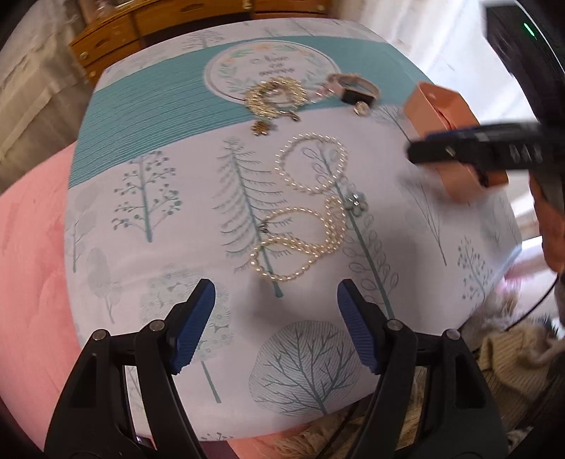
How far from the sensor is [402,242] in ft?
0.618

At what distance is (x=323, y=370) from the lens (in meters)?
0.151

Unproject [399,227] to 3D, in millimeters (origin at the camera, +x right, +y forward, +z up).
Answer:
(122, 193, -6)

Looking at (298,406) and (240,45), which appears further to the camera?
(240,45)

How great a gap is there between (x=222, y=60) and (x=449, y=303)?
1.490ft

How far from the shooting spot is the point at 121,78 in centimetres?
26.5

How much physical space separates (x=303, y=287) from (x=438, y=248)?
0.157 metres

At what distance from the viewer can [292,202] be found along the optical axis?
7.72 inches

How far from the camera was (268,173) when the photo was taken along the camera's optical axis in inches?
8.04

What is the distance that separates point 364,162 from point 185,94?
0.247 metres

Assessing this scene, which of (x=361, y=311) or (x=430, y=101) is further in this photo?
(x=430, y=101)

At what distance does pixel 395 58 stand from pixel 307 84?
275 mm

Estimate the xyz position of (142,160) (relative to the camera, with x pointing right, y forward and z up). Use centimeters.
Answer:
(-15.4, 20.6, 7.1)

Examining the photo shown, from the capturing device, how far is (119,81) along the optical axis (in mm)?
262

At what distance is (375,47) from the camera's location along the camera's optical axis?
0.320m

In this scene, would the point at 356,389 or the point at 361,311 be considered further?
the point at 356,389

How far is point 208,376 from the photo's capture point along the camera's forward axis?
146mm
